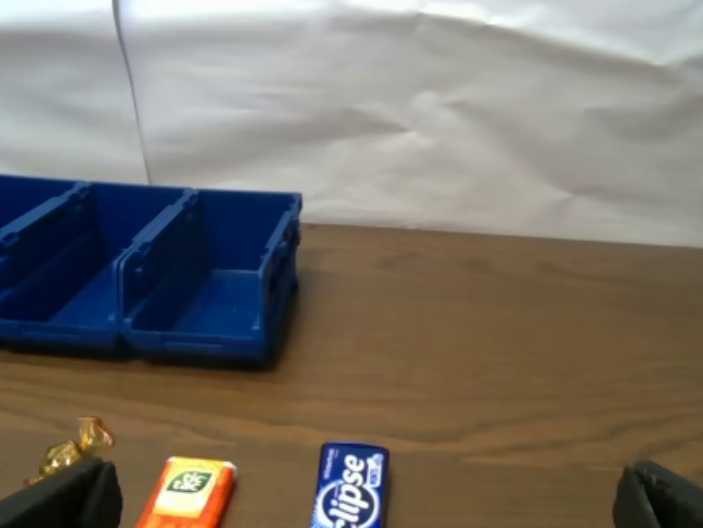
### which way to nudge the arm for the blue three-compartment tray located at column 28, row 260, left or right
Tell me briefly.
Left, that's it.

### How far must you still advance to be level with the blue three-compartment tray? Tell me briefly.
28.6 centimetres from the fingertips.

